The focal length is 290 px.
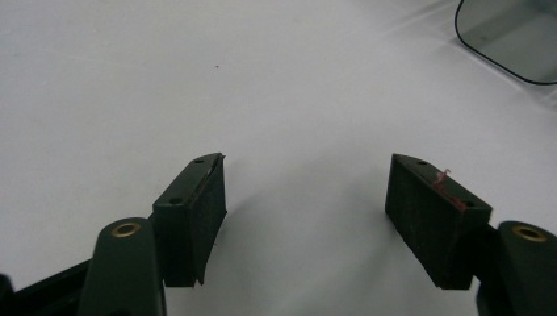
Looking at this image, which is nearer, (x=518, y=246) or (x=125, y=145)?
(x=518, y=246)

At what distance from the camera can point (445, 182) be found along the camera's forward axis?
7.4 cm

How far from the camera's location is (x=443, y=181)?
75 millimetres

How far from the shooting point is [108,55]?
0.165 metres

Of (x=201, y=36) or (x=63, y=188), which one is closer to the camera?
(x=63, y=188)

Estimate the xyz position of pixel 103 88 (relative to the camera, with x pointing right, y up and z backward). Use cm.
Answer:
(-9.3, 3.7, -15.1)

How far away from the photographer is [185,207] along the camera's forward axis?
6.5 cm

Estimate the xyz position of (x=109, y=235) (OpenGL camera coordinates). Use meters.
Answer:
(-0.037, -0.017, -0.063)

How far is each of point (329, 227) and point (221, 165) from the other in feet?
0.150

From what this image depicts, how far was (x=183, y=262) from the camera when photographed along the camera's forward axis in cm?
6.8

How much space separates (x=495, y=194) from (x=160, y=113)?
149 mm

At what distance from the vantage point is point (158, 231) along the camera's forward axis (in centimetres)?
6.6

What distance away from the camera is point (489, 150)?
4.72 inches

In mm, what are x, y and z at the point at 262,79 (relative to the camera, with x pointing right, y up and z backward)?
(-9, 41, -148)

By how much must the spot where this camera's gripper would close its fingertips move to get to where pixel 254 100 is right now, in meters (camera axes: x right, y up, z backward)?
(-0.022, 0.036, -0.028)

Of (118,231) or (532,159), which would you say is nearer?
(118,231)

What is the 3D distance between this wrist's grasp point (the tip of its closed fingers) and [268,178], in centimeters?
1.5

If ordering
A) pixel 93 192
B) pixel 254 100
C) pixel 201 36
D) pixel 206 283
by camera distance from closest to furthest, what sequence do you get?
1. pixel 206 283
2. pixel 93 192
3. pixel 254 100
4. pixel 201 36

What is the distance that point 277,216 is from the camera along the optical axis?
109 mm

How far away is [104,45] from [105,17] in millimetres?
29

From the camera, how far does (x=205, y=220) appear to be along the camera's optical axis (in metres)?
0.077

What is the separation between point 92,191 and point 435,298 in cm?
13.6

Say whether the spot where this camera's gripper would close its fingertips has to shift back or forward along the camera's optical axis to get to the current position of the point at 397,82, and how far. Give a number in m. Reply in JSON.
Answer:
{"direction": "forward", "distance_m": 0.030}

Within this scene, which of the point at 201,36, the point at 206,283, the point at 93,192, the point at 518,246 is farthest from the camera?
the point at 201,36

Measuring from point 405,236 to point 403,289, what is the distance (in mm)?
19

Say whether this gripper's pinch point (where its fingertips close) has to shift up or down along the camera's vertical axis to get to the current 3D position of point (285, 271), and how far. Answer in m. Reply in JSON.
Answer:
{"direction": "down", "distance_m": 0.032}

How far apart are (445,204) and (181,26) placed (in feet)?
0.569
